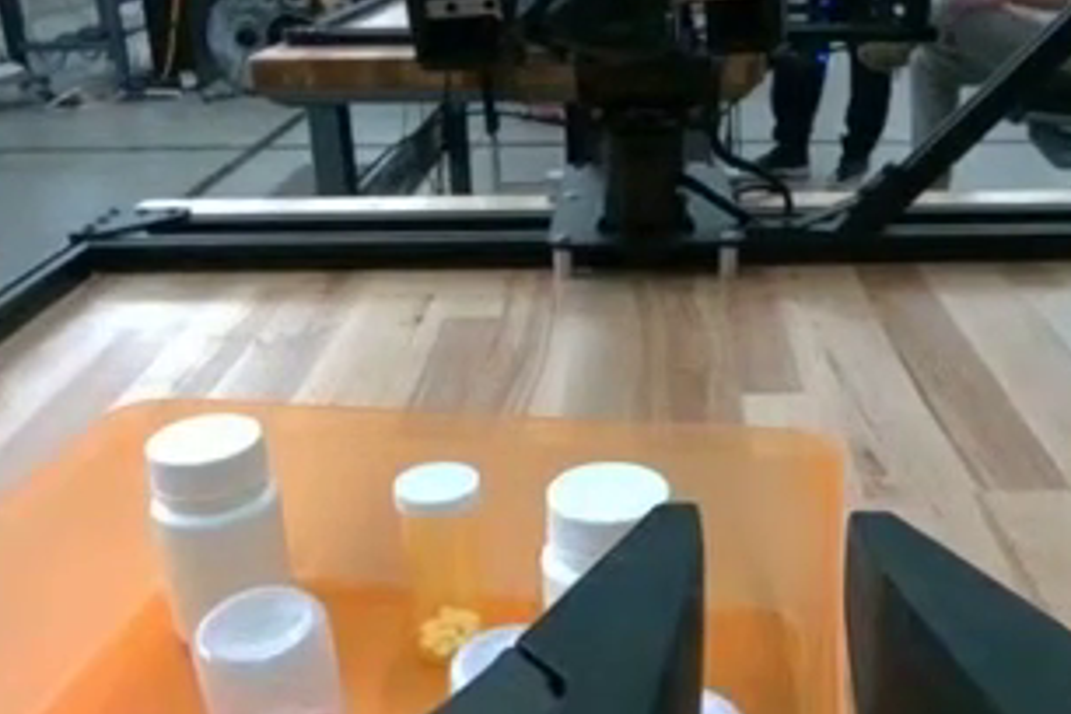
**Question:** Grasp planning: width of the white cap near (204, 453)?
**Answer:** 4 centimetres

